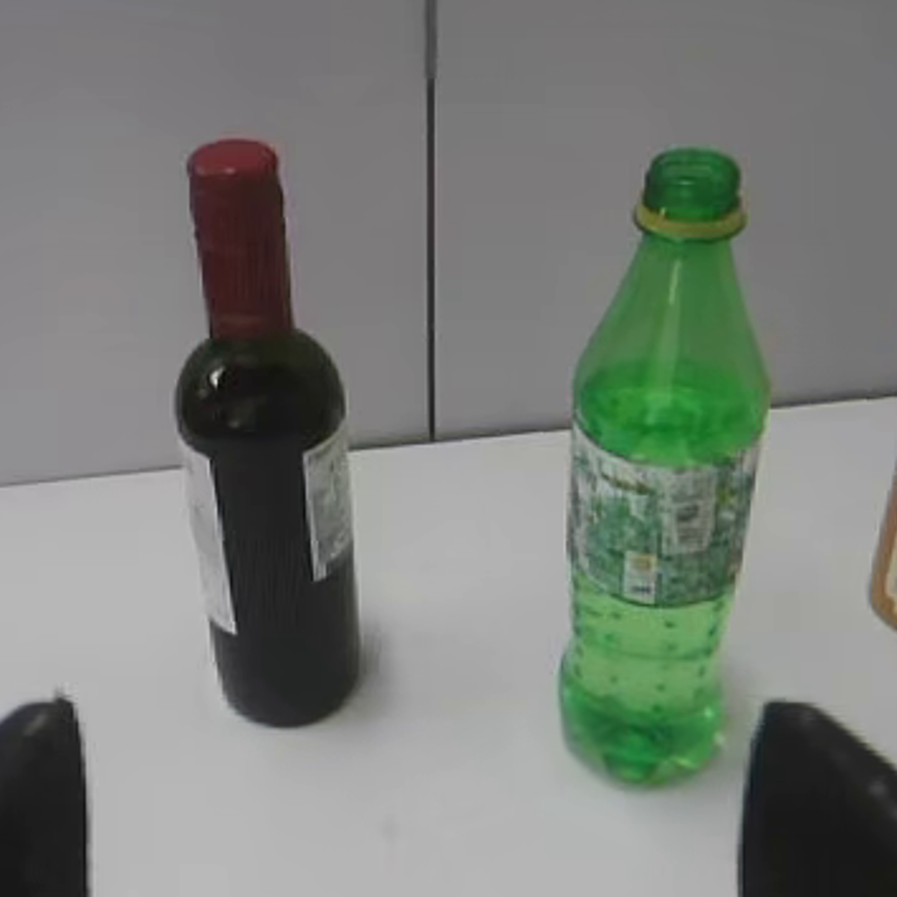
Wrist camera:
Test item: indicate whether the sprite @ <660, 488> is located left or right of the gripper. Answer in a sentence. In the photo, the sprite @ <660, 488> is found to the right of the gripper.
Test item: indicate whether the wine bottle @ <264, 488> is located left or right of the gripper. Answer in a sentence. In the photo, the wine bottle @ <264, 488> is found to the left of the gripper.
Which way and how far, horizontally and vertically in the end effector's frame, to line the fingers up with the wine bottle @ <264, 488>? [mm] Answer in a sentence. To line the gripper up with the wine bottle @ <264, 488> in its own frame, it should move 46 mm to the left and 81 mm down.
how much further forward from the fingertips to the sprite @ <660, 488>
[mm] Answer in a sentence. Projected onto the approach axis, the distance from the fingertips to the sprite @ <660, 488> comes to 237 mm.
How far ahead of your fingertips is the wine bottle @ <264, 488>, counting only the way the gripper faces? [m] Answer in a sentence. The wine bottle @ <264, 488> lies ahead of the gripper tips, along the gripper axis, by 0.285 m.
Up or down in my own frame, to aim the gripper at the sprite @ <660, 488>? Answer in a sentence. To aim directly at the sprite @ <660, 488>, the end effector must shift, in its own frame, down.
